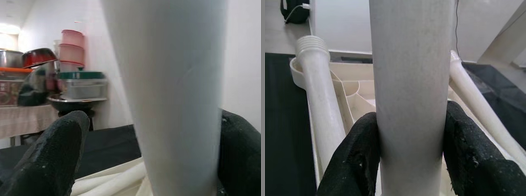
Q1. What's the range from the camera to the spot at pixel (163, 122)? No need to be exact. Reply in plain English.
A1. 6 cm or so.

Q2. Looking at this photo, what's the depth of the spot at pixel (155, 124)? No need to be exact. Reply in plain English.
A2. The spot at pixel (155, 124) sits about 6 cm away.

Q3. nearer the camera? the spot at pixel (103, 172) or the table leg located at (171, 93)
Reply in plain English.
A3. Going with the table leg located at (171, 93).

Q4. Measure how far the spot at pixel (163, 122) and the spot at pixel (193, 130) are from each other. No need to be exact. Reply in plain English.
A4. The distance is about 1 cm.

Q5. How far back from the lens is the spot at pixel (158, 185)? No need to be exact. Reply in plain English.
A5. The spot at pixel (158, 185) sits about 7 cm away.

